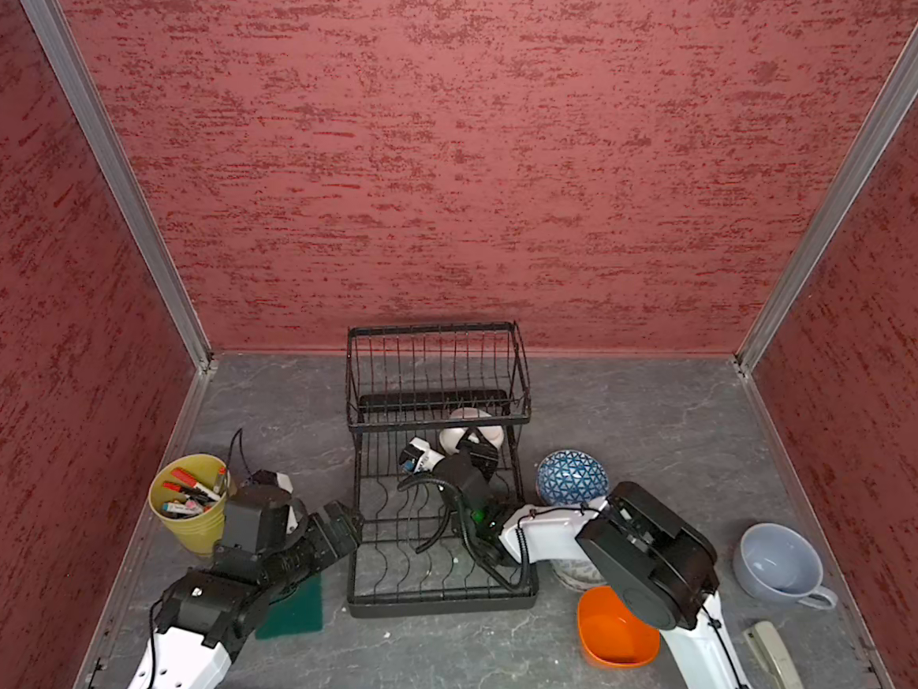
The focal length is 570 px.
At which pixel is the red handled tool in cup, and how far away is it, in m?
(195, 492), 0.903 m
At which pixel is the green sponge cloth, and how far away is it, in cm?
(294, 612), 87.3 cm
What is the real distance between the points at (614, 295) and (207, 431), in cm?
85.1
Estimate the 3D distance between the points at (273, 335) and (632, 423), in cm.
77.5
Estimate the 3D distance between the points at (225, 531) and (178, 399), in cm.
72.7
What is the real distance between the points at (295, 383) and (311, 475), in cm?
24.1
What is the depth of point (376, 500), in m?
1.004
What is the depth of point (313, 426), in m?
1.116
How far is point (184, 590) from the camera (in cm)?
54.0
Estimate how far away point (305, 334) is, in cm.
123.9
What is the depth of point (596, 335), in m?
1.235
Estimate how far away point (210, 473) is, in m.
0.885
